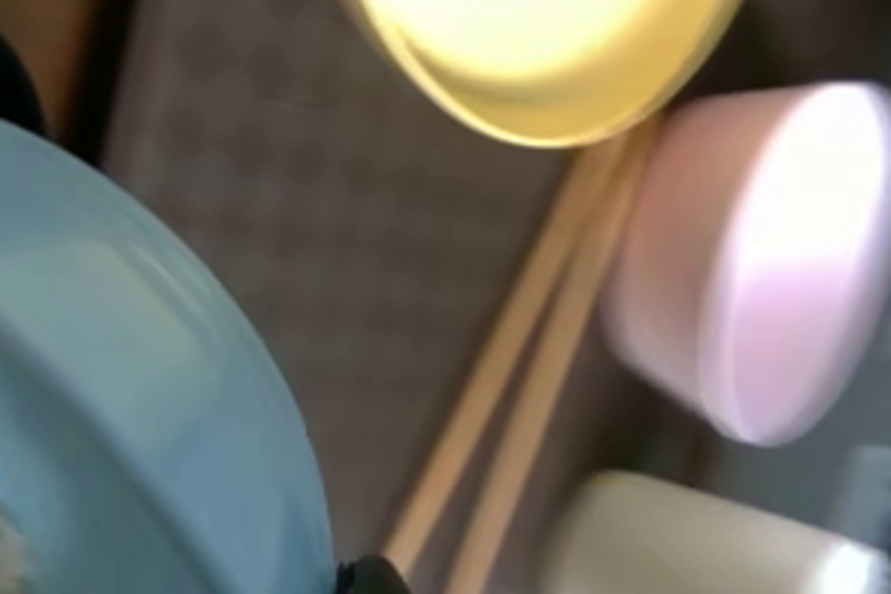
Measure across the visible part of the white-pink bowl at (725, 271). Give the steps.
Physical span ≈ 10.3 cm
Edges: (706, 413), (813, 85)
Span in pixels = √((813 - 706)² + (413 - 85)²) = 345 px
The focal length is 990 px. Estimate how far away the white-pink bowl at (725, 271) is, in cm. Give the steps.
Distance = focal length · physical span / span in pixels = 990 · 10.3 / 345 = 29.6 cm
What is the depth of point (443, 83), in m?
0.241
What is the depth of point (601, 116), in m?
0.269
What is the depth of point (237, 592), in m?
0.068
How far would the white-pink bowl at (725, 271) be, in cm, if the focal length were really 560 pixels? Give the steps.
Distance = focal length · physical span / span in pixels = 560 · 10.3 / 345 = 16.7 cm
